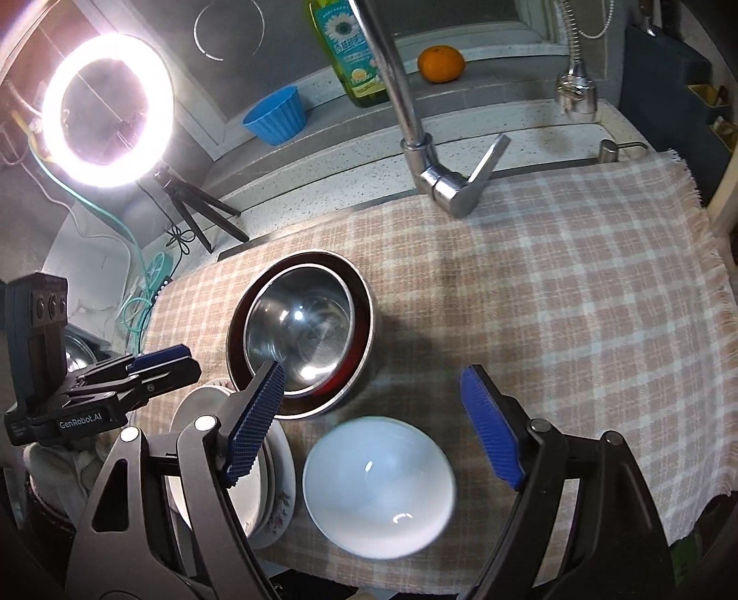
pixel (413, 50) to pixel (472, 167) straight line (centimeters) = 25.2
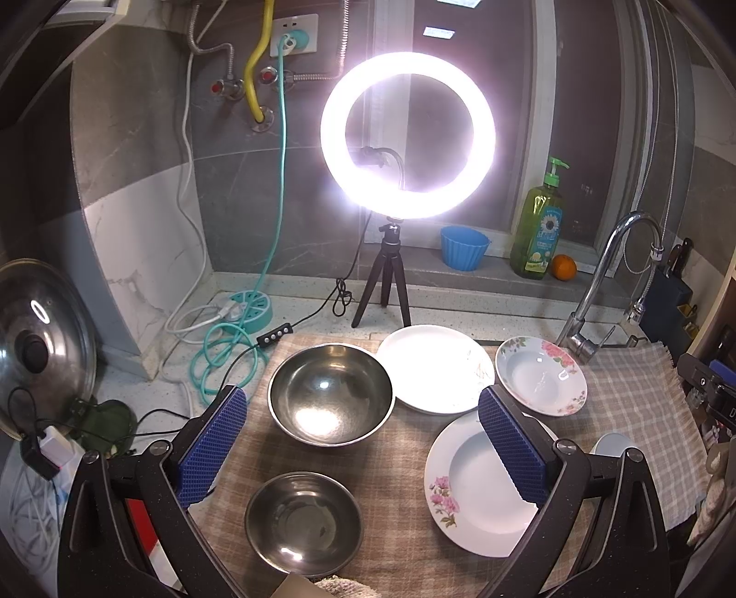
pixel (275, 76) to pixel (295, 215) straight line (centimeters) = 28.3
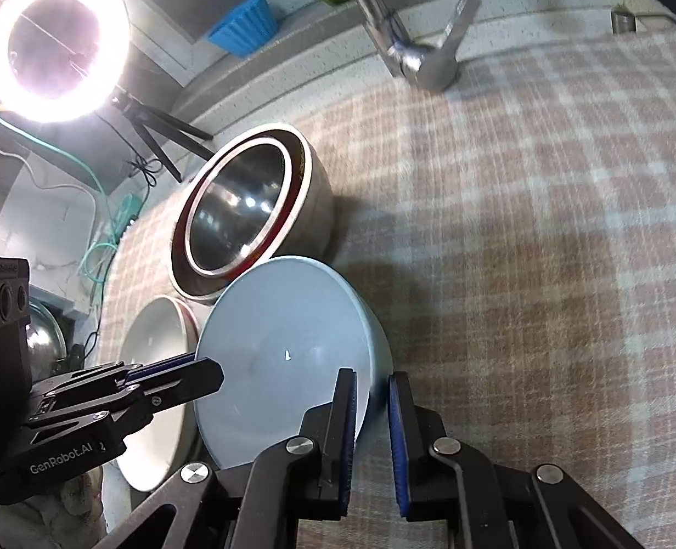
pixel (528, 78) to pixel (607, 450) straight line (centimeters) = 29.4
